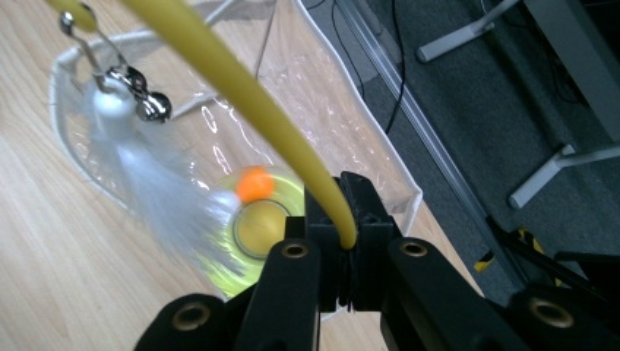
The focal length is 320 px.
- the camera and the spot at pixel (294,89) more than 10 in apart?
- yes
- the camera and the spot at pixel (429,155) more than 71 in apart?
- no
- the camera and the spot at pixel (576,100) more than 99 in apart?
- no
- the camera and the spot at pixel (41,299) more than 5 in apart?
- yes
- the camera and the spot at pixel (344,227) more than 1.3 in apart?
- yes
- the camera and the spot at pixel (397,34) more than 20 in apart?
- yes
